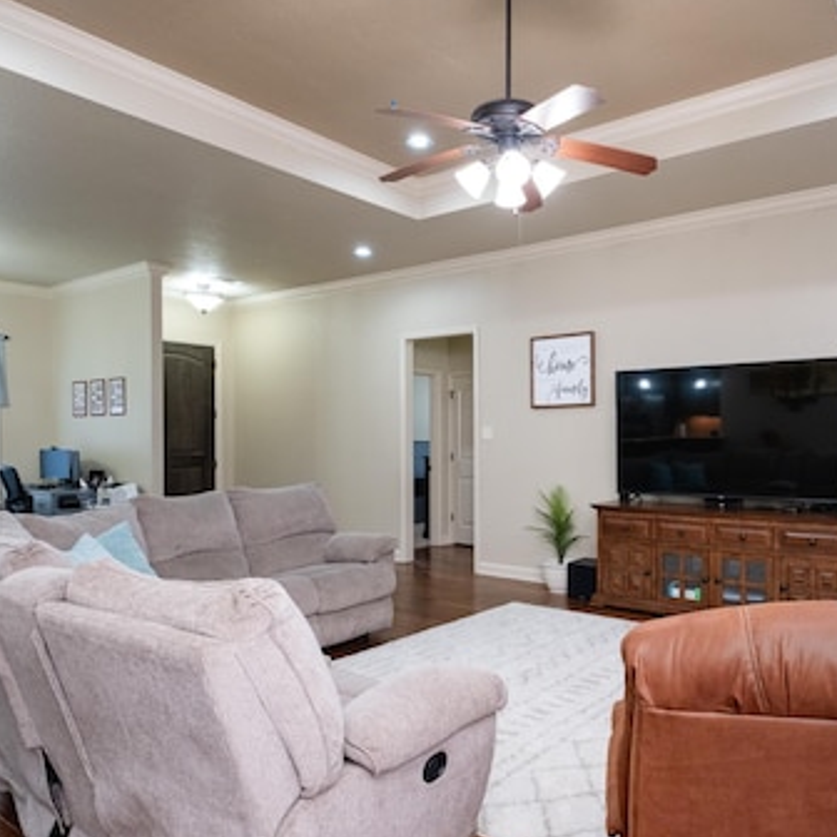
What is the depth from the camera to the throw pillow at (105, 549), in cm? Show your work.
Edges: (67, 553), (153, 567)
Physical size across the line of sight ≈ 36.7 cm
Size in the image = sqrt((153 - 67)^2 + (567 - 553)^2) = 87 px
Focal length ≈ 720 px
Depth = focal length * physical size / size in the image = 720 * 36.7 / 87 = 303.7 cm
